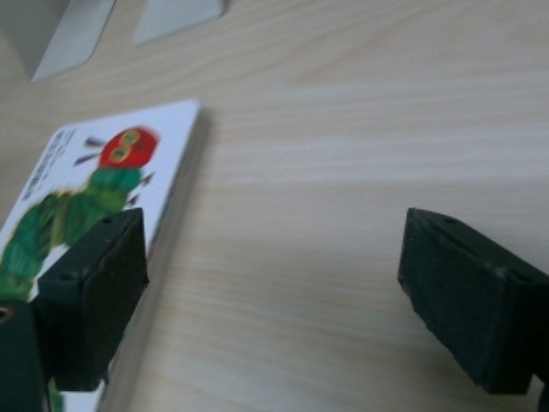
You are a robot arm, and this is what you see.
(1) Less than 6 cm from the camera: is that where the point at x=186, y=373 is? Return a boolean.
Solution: False
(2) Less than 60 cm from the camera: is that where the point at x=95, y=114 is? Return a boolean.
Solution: True
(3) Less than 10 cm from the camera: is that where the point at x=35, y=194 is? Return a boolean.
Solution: False
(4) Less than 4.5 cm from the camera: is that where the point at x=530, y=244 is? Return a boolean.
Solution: False
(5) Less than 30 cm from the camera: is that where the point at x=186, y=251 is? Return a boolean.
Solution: True
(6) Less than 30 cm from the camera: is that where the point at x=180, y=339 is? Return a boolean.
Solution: True
